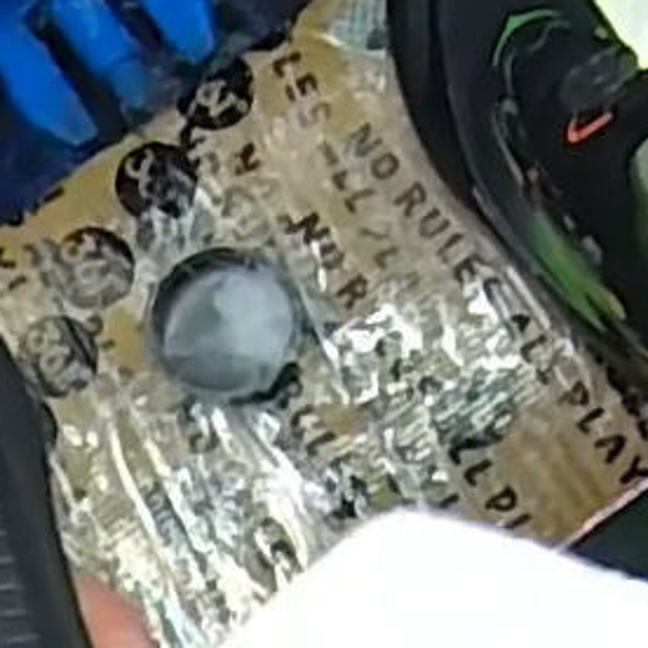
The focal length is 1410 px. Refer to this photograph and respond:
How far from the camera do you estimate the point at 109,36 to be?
0.641 m

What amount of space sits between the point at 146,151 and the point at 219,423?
4.63 inches

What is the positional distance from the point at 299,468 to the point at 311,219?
0.336 ft

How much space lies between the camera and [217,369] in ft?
1.870

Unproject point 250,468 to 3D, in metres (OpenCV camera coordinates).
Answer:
(-0.030, 0.059, 0.576)

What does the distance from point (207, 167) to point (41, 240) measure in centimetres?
7.5

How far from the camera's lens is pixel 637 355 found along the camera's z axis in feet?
1.710

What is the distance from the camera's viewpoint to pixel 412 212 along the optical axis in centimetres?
58.9

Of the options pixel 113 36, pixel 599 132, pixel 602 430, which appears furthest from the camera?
pixel 113 36

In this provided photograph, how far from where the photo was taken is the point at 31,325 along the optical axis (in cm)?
58.5

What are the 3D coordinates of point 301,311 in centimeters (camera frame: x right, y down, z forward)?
(-0.9, -0.5, 57.7)

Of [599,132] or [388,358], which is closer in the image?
[599,132]

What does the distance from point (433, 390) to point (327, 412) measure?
44 mm

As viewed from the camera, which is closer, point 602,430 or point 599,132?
point 599,132

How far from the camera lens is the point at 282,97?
1.956 feet

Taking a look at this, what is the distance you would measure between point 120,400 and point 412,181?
0.149m

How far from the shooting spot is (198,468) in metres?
0.577

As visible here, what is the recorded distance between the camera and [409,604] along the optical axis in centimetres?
19.4

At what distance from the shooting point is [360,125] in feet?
1.941

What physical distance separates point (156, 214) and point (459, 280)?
12.8cm

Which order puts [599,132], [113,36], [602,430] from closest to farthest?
[599,132] < [602,430] < [113,36]

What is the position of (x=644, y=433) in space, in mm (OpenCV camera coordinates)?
(129, 44, 561)

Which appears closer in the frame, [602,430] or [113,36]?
[602,430]
